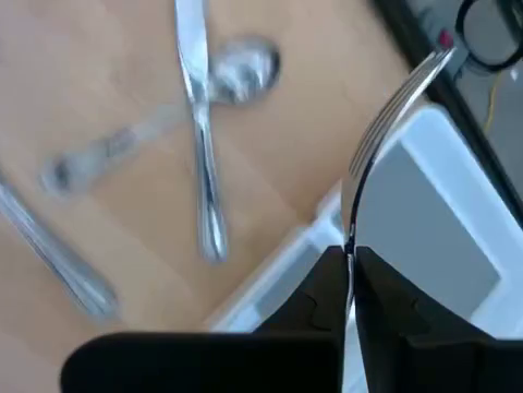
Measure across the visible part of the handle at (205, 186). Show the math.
True span ≈ 11.4 cm
Edge pixels: (194, 104), (216, 262)
Span in pixels = √((216 − 194)² + (262 − 104)²) = 160 px
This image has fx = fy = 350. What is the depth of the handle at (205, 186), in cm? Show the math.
Distance = focal length × true span ÷ span in pixels = 350 × 11.4 ÷ 160 = 24.9 cm
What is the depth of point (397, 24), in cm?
28.7
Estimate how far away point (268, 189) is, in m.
0.271
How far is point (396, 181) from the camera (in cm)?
30.6
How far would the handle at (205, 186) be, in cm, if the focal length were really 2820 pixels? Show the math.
Distance = focal length × true span ÷ span in pixels = 2820 × 11.4 ÷ 160 = 200.9 cm
